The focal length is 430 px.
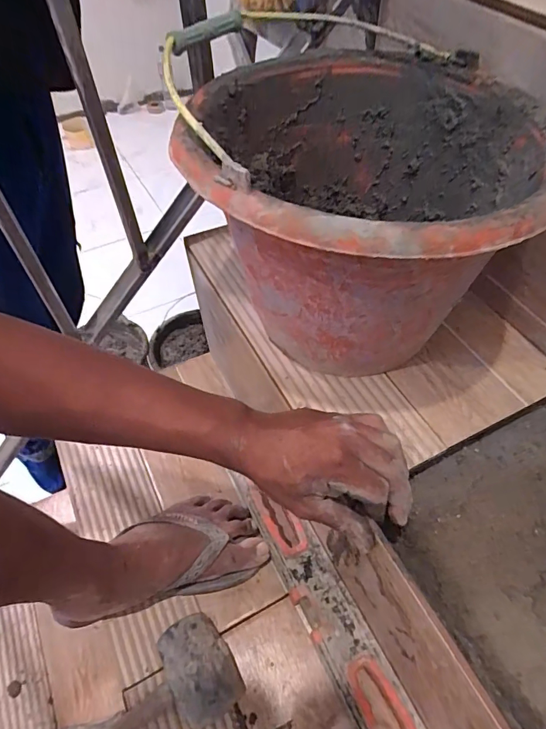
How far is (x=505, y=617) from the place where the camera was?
1.012ft

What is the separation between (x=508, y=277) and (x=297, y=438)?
28.9cm

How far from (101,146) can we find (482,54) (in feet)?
1.174

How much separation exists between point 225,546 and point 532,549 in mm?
315

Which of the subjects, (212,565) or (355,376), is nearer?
(355,376)

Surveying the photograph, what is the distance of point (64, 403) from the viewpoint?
0.309 metres

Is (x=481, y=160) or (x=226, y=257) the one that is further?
(x=226, y=257)

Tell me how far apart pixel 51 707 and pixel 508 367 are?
0.767 metres

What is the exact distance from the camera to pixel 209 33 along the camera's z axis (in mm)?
380

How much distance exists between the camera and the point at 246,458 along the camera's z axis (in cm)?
32.8

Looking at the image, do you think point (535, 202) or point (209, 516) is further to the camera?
point (209, 516)

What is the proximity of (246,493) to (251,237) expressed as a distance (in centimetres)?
34.3

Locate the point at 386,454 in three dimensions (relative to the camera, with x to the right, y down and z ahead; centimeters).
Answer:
(8.6, 6.9, 31.6)

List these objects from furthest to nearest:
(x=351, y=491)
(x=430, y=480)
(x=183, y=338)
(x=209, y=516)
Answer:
(x=183, y=338), (x=209, y=516), (x=430, y=480), (x=351, y=491)

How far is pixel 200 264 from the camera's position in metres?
0.550

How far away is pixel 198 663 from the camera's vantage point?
1.293 feet

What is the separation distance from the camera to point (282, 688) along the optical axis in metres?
0.429

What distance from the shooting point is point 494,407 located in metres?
0.390

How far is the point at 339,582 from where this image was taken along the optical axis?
1.551 ft

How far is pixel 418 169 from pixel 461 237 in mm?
239

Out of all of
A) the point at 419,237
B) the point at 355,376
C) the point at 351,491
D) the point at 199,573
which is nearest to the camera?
the point at 419,237

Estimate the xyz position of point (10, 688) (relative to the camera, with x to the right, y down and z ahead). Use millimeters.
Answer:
(-391, 482, 623)

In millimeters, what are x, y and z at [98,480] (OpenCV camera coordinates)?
(-240, 161, 593)
